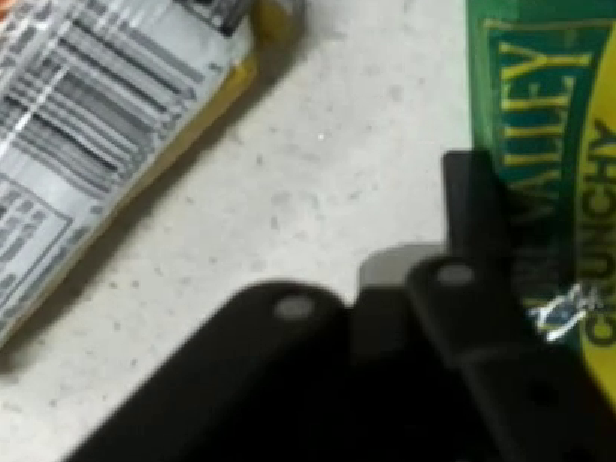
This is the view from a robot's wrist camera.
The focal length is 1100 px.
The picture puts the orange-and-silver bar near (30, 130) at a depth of 19.3 centimeters.
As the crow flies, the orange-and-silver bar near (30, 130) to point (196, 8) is 3.6 centimeters.
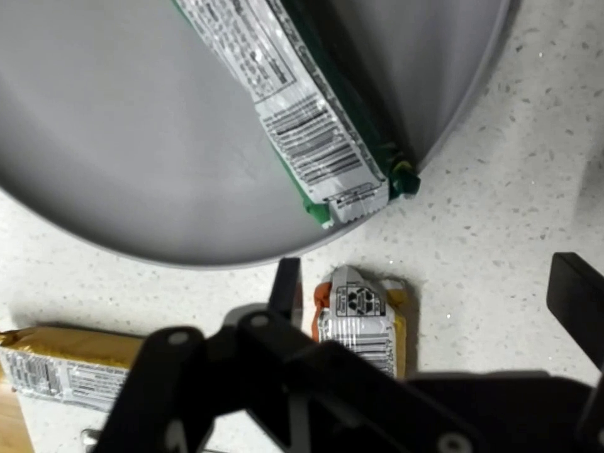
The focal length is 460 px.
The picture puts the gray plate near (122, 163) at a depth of 22.0 centimeters.
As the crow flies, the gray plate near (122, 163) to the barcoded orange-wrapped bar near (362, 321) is 13.1 centimeters.
